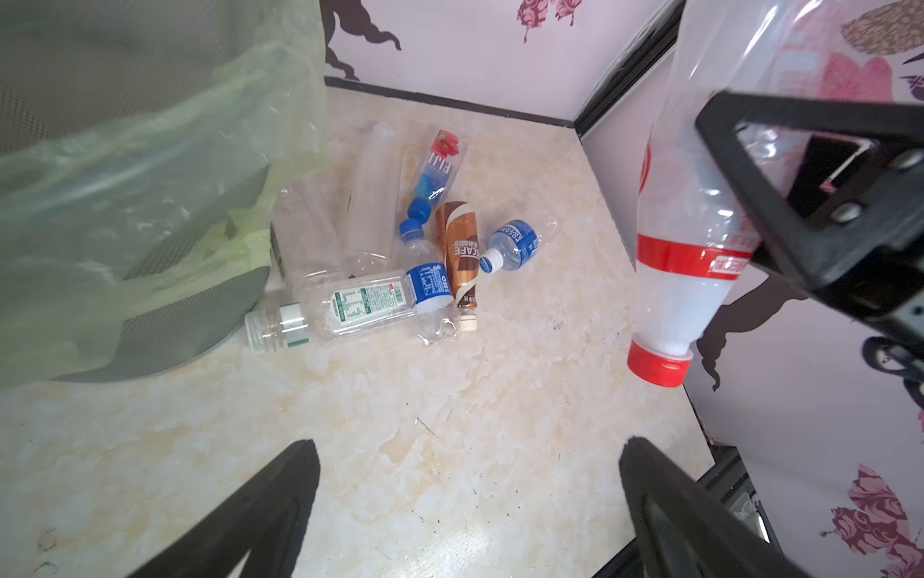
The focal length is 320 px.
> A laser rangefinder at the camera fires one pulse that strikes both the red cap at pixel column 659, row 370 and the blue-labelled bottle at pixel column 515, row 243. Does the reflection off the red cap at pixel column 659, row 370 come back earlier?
yes
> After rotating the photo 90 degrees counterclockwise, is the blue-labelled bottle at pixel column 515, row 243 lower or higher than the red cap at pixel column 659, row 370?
lower
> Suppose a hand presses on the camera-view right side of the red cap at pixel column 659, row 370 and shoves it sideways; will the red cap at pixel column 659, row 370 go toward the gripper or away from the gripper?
toward the gripper
